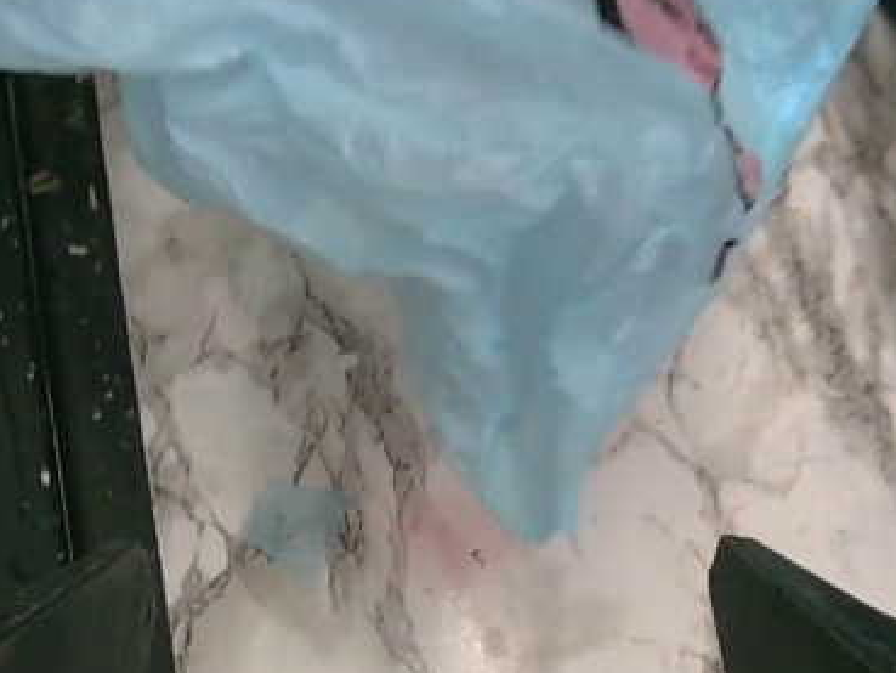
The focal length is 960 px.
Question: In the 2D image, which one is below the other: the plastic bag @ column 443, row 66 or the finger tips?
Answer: the finger tips

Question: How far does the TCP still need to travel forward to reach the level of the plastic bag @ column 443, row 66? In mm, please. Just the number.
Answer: 91

